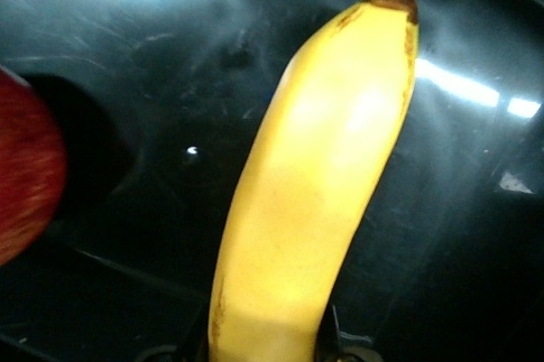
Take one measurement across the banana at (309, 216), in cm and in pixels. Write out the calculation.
Actual span ≈ 3.5 cm
Edges: (234, 193), (354, 231)
Span in the image = sqrt((354 - 234)^2 + (231 - 193)^2) = 126 px
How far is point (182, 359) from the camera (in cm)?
12.2
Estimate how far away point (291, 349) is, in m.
0.123
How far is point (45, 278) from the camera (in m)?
0.176
